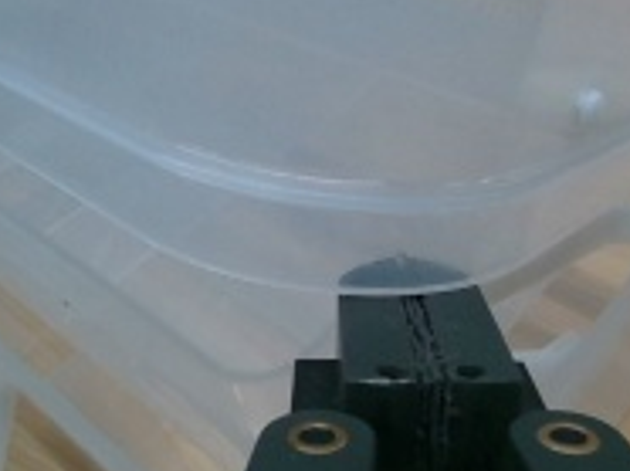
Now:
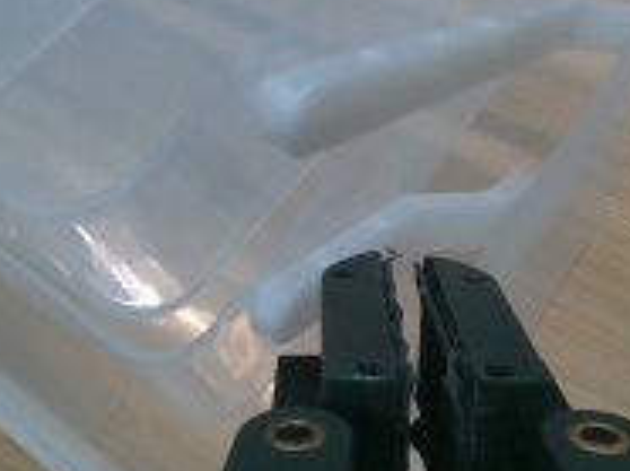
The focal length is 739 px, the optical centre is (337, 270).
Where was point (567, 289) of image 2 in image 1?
hidden
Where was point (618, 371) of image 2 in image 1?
out of view
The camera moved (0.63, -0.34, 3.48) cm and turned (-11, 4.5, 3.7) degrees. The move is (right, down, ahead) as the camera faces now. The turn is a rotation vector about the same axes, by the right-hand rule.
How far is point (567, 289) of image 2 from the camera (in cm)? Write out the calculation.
Same point in image 1: hidden, so can't triangulate
Estimated depth ≈ 23.2 cm
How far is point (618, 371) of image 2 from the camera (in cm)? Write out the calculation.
Same point in image 1: out of view, so can't triangulate
Estimated depth ≈ 21.6 cm
